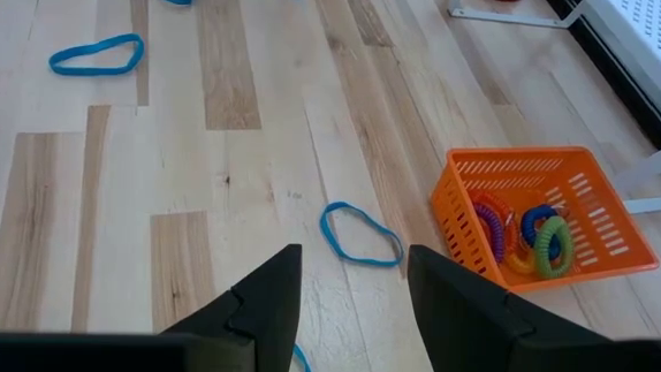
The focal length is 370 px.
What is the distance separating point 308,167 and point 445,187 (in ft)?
0.369

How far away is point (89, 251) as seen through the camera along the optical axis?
0.773 ft

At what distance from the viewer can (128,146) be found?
0.281m

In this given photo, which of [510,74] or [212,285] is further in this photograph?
[510,74]

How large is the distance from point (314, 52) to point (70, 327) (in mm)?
318

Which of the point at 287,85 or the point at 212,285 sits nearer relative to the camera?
the point at 212,285

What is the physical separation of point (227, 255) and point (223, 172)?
0.069 metres

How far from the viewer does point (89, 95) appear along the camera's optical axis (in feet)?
0.965

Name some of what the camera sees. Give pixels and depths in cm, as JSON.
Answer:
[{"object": "orange tray", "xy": [539, 217], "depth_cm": 32.8}]

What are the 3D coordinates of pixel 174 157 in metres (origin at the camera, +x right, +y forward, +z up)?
(-0.121, 0.287, 0.022)

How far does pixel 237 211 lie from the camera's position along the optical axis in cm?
27.9

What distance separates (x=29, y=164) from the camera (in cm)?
25.3

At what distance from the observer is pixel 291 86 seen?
1.181 feet

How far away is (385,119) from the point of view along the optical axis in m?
0.373

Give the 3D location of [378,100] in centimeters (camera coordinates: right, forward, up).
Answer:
(4.8, 38.3, 8.6)

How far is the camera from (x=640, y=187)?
0.432 metres

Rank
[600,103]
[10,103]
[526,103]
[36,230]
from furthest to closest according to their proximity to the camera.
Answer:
[600,103], [526,103], [10,103], [36,230]

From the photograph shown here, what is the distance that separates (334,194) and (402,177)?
70 mm
